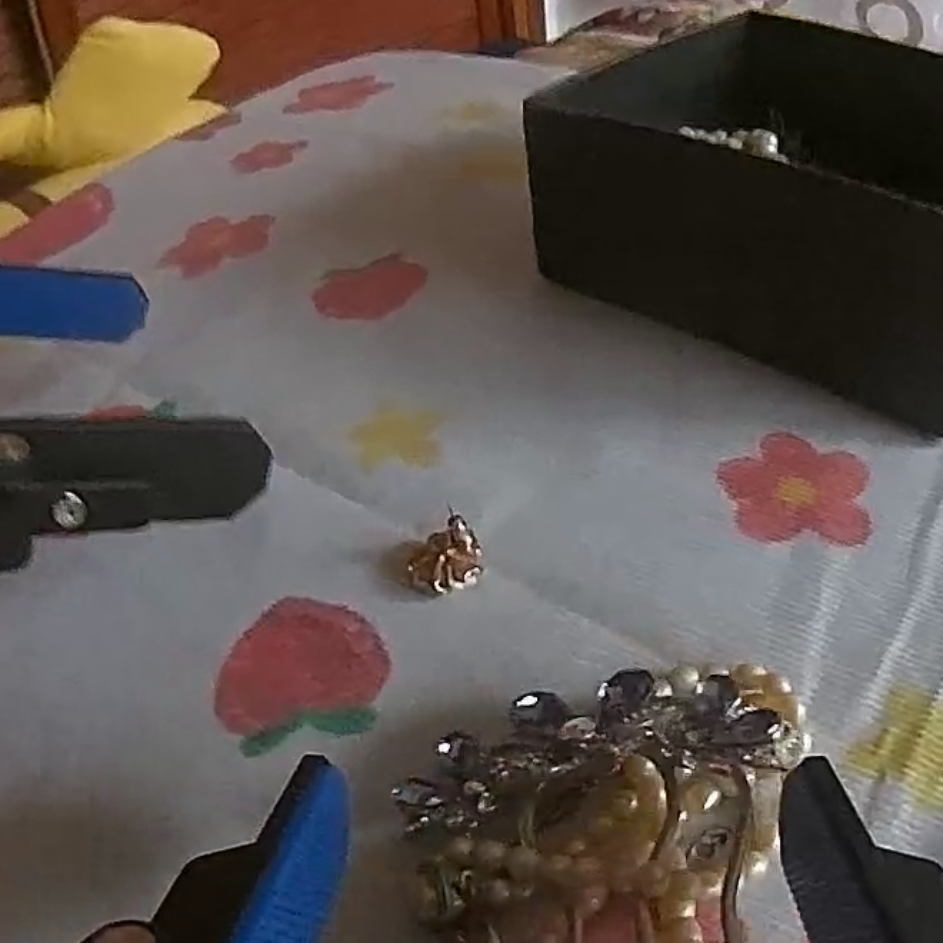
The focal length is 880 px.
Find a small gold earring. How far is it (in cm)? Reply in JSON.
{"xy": [445, 557], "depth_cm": 17.1}
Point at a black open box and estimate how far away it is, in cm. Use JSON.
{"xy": [796, 206], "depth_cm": 17.5}
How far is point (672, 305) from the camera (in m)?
0.218
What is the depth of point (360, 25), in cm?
96.5
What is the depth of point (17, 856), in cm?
13.3
